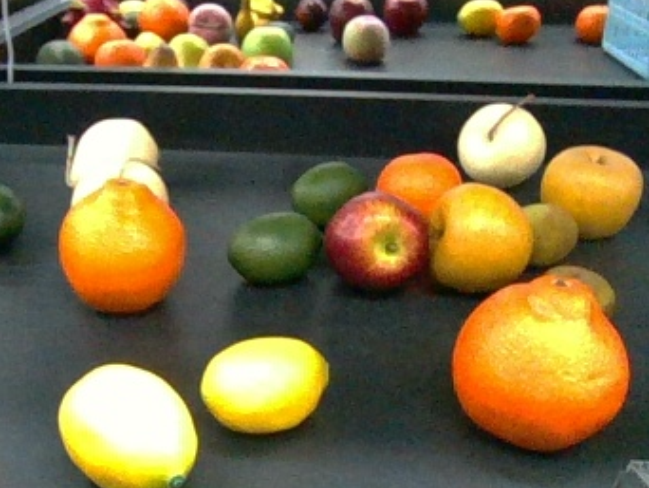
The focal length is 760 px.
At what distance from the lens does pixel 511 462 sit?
459 millimetres

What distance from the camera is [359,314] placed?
0.619 metres

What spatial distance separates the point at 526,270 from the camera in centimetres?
69.5

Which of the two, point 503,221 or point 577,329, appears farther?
point 503,221

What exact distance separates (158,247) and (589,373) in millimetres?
318

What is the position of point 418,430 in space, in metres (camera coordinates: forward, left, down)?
(0.483, -0.059, 0.119)

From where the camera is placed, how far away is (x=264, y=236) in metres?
0.637

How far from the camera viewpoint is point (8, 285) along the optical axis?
63.8 cm

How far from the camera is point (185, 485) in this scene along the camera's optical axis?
42.3 centimetres

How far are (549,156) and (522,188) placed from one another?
0.287 ft

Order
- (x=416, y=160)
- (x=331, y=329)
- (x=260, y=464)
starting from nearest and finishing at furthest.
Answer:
(x=260, y=464)
(x=331, y=329)
(x=416, y=160)

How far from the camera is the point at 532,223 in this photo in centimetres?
68.4

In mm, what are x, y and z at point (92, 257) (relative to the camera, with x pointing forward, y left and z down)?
(564, 177, 10)

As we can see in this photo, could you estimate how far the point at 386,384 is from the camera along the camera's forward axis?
0.529 m

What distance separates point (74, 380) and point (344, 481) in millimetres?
208

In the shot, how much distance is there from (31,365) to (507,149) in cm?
54.2

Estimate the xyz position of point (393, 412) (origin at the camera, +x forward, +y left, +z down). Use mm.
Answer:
(499, -45, 112)

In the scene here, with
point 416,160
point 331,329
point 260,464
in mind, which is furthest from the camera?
point 416,160

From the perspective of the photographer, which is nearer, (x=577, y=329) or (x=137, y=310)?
(x=577, y=329)

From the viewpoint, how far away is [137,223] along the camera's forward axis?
1.883 ft

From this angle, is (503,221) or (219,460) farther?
(503,221)

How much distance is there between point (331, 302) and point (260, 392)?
190 millimetres

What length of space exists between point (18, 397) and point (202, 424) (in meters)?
0.132
